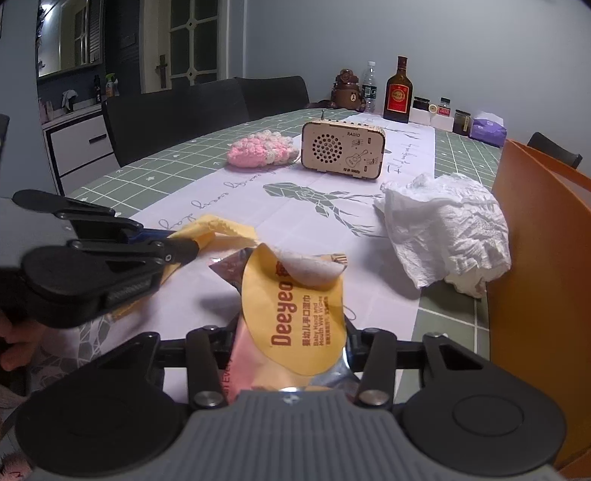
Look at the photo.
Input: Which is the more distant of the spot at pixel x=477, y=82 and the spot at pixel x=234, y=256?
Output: spot at pixel x=477, y=82
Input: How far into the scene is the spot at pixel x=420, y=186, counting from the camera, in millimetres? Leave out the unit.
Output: 221
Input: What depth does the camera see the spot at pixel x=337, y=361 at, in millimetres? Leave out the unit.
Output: 96
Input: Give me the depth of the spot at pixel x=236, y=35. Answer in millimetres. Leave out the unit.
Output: 1161
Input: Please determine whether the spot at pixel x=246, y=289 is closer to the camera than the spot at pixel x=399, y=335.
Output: Yep
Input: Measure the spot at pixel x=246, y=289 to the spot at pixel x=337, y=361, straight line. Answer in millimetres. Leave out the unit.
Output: 44
